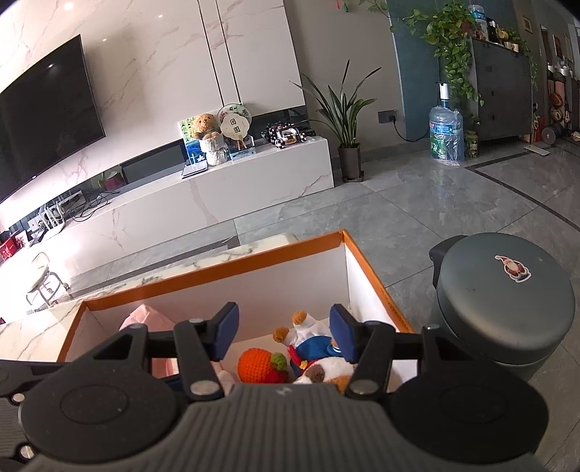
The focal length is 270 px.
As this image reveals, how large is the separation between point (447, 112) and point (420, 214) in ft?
3.165

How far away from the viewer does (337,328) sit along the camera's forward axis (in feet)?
0.381

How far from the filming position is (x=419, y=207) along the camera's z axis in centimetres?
124.9

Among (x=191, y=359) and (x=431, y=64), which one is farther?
(x=431, y=64)

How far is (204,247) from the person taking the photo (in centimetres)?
134.6

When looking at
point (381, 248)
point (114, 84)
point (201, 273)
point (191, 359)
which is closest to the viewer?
point (191, 359)

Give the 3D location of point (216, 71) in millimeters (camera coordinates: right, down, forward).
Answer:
(-397, -1010, 1320)

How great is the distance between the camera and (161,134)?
4.645 feet

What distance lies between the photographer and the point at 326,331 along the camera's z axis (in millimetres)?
246

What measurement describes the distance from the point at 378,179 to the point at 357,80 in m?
0.722

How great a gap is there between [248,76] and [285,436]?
1707 mm

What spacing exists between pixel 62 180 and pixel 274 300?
6.116 ft

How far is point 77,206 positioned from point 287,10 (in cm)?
184.3

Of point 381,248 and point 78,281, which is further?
point 78,281

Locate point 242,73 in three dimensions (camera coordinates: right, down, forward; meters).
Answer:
(-0.250, -1.009, 1.365)

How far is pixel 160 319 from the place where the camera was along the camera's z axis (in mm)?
237

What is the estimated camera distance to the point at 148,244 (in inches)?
57.52

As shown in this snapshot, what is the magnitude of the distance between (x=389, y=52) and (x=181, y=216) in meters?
1.801

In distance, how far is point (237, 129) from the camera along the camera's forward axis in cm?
143.6

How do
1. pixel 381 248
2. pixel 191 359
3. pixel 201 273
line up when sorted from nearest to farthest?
pixel 191 359 < pixel 201 273 < pixel 381 248

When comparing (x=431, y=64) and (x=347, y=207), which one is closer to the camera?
(x=347, y=207)

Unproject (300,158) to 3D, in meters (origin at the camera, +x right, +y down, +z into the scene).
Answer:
(0.085, -0.476, 1.462)

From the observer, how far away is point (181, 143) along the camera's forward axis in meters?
1.508
